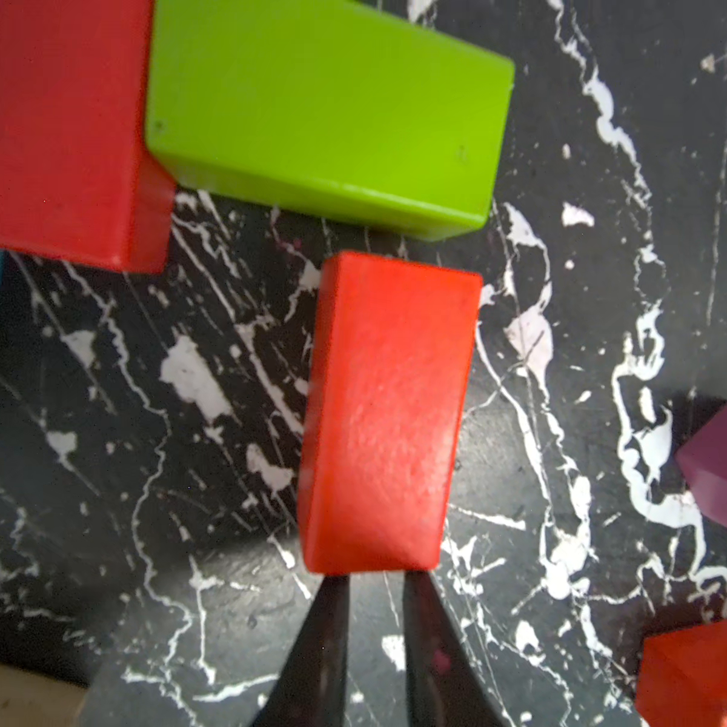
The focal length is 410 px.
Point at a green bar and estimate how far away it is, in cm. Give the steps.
Position in the image: (317, 107)
Endpoints: (149, 68), (500, 145)
Apparent size = √((500 − 149)² + (145 − 68)²) = 359 px
Real size ≈ 5.9 cm
Distance from the camera = focal length × real size ÷ apparent size = 410 × 5.9 ÷ 359 = 6.7 cm
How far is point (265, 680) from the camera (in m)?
0.112
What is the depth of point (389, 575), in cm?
11.6
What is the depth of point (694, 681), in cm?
13.2
